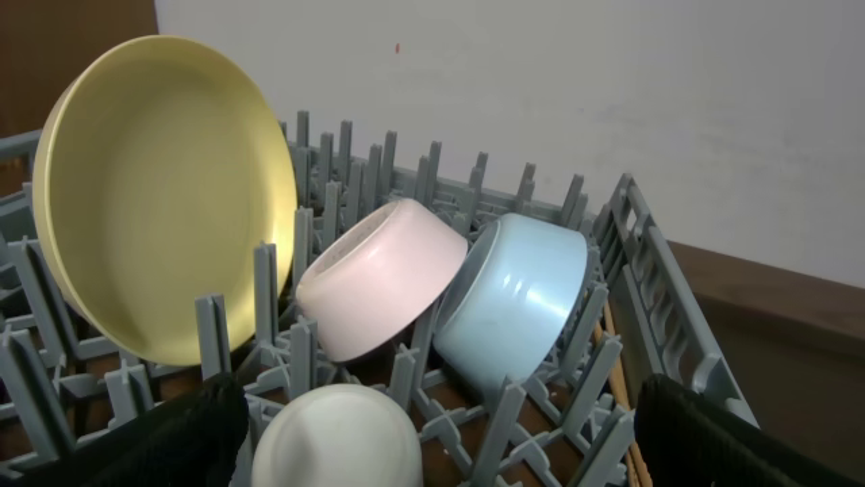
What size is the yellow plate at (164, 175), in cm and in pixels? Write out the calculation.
Actual size ≈ 16.9 cm
Edge pixels: (164, 37), (164, 363)
Size in the image = 363 − 37 = 326 px
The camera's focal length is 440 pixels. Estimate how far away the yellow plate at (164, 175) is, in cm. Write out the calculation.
Distance from the camera = focal length × actual size / size in the image = 440 × 16.9 / 326 = 22.8 cm
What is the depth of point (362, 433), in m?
0.15
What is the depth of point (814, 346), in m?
0.43
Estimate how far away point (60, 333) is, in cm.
26.0
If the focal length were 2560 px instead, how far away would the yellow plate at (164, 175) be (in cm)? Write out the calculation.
Distance from the camera = focal length × actual size / size in the image = 2560 × 16.9 / 326 = 132.7 cm
